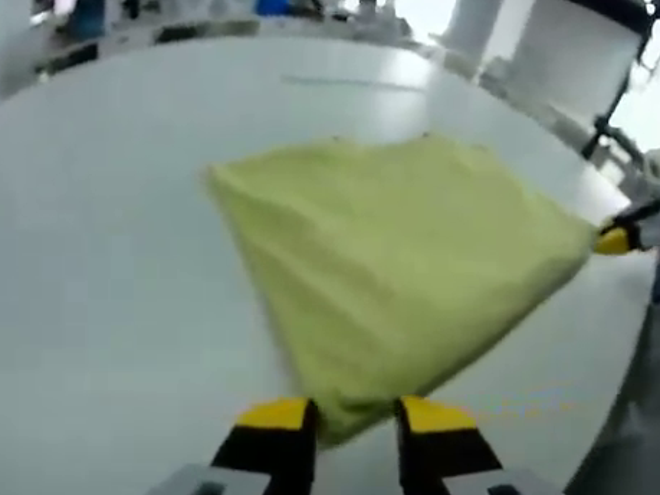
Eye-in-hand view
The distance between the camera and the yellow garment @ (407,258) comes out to 0.187 metres.
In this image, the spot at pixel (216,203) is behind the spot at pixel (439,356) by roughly 0.071 metres.
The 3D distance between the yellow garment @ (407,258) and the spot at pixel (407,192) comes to 0.083 metres.
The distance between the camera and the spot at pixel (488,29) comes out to 2.975 metres.
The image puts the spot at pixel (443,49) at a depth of 2.546 metres.
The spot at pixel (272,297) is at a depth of 0.159 metres.
